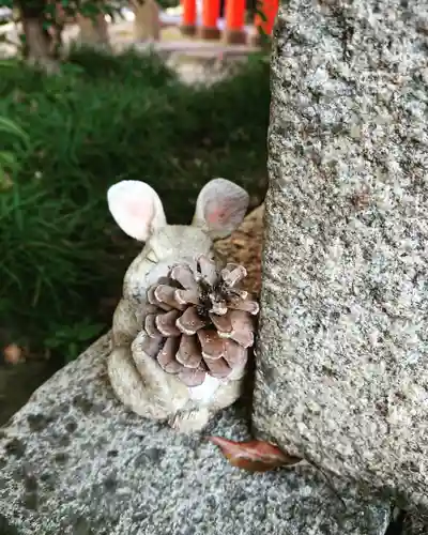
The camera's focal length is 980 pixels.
**the depth at the dry fallen leaf at (254, 455), in m? Use a full sentence.**
The distance from the camera to the dry fallen leaf at (254, 455) comes out to 0.533 m.

**Any idea how far the point at (238, 337) is from the pine cone at (200, 321), in m? Use a full sentence.**
Between the point at (238, 337) and the pine cone at (200, 321), the distance is 0.022 m.

**Tell me how far into the scene the pine cone sits, measured from the camera. In m, please. Use a full sentence.**
Measured from the camera, the pine cone is 0.492 m away.

**Tell me how far into the scene the rabbit-shaped stone statue at (133, 303) sits, measured from the camera. In m, please. Use a full sentence.**
The z-distance from the camera to the rabbit-shaped stone statue at (133, 303) is 0.526 m.

